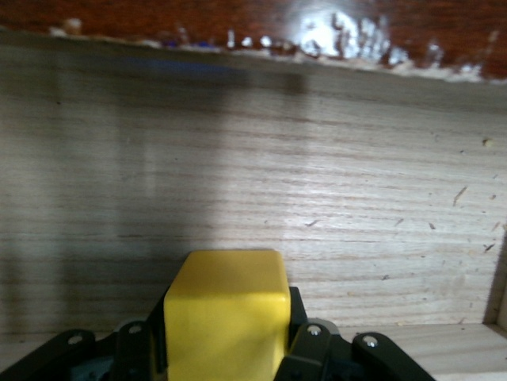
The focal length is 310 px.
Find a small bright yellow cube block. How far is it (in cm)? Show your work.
Pixel: (227, 301)
Opposite edges: (165, 315), (289, 315)
Size in pixels = 289 - 165 = 124 px
Actual size: about 4.8 cm
Distance = focal length * actual size / size in pixels = 310 * 4.8 / 124 = 12.0 cm
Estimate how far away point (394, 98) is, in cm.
16.2
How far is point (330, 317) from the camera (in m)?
0.184
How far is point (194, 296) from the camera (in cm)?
11.7
